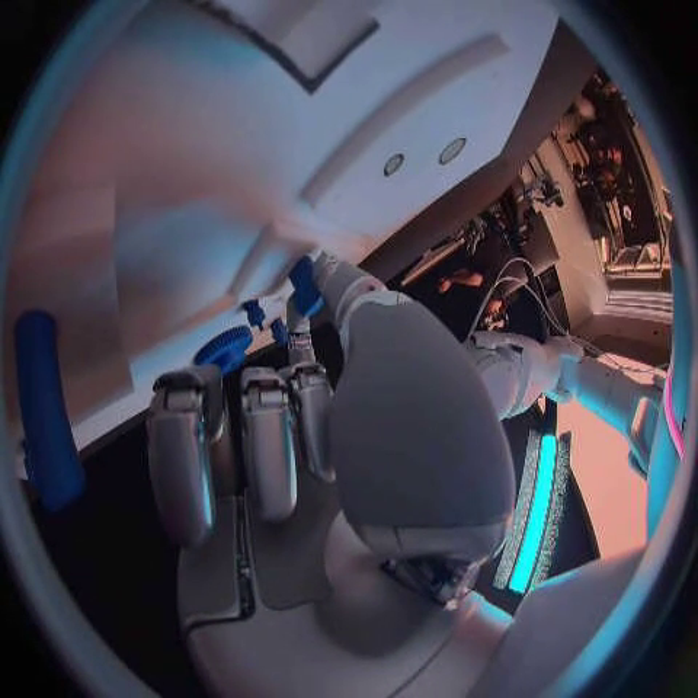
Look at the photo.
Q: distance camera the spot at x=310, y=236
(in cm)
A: Approx. 11 centimeters
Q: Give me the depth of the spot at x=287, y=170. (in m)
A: Approx. 0.06 meters
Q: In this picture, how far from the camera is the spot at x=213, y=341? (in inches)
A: Approx. 6 inches
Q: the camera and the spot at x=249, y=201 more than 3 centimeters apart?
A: Yes
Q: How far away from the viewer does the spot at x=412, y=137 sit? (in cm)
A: Approx. 7 centimeters
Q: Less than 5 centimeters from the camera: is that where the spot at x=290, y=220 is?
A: No
